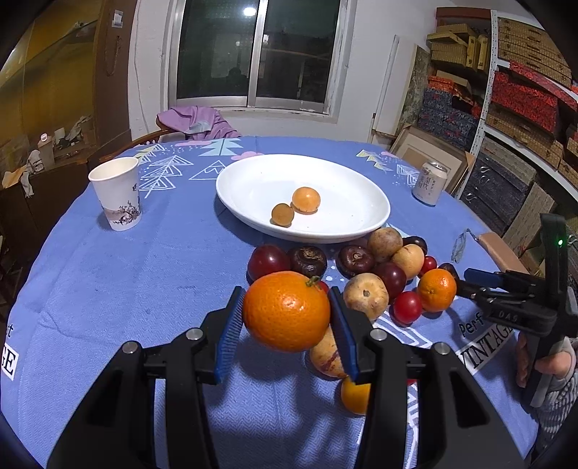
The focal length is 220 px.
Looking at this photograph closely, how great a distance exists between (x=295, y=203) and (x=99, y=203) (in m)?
0.334

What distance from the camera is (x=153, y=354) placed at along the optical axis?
66mm

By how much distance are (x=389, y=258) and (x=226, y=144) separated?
18.45 inches

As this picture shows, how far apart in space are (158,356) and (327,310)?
0.261 feet

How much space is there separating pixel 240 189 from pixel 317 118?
1282 millimetres

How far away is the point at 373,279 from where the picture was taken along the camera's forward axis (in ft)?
0.626

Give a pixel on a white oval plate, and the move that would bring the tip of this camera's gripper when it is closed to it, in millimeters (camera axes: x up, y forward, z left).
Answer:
(347, 188), offset (124, 253, -111)

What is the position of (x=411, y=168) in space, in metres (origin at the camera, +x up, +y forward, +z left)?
(0.215, 0.583, -0.387)

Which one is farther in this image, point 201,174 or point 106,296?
point 201,174

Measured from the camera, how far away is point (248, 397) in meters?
0.129

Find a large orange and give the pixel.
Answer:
[286,310]

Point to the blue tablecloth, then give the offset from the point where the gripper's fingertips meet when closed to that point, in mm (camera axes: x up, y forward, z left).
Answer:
(145, 274), offset (-4, 67, 147)

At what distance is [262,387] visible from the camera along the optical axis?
0.449 feet

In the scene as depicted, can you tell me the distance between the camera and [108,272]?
186 millimetres

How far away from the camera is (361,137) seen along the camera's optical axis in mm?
1476

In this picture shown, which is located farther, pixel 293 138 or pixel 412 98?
pixel 412 98

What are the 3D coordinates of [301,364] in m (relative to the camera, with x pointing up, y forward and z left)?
(-0.100, 0.155, -0.013)

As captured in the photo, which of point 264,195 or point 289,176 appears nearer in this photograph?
point 264,195

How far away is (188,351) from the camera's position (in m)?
0.065

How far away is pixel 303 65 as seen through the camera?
1.182m
